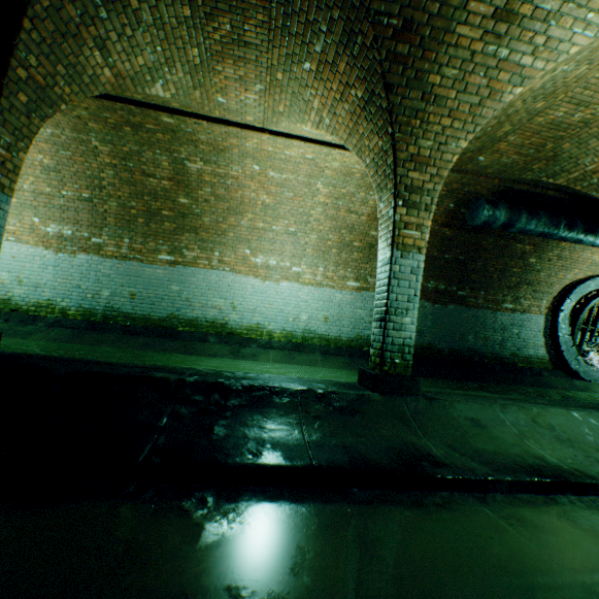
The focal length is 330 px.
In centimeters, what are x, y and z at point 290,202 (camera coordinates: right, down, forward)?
(-22, -245, 844)

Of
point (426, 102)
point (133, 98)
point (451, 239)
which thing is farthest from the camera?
point (451, 239)

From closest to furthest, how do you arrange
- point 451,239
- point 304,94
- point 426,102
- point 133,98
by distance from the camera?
point 426,102 < point 304,94 < point 133,98 < point 451,239

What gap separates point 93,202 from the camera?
27.0 feet

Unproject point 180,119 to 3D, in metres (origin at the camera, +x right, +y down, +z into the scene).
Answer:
(-2.19, -3.35, 6.29)

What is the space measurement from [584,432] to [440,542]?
3.25 meters

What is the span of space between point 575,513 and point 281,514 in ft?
7.47

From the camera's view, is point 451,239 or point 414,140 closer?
point 414,140

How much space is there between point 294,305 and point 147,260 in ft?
12.8

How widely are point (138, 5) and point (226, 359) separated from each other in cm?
621

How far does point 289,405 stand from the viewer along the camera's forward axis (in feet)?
11.3

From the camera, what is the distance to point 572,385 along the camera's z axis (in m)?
9.65

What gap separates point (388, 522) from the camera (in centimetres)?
208

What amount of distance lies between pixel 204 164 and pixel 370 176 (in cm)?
451

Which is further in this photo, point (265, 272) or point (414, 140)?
point (265, 272)

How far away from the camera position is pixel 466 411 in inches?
151

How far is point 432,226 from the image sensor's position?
8940mm

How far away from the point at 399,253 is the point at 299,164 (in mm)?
4363

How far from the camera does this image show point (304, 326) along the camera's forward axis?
903 cm

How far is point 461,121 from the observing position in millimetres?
3990

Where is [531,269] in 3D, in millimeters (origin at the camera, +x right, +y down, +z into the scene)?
(7085, -903, 9833)

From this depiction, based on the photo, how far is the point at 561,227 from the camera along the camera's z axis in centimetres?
734
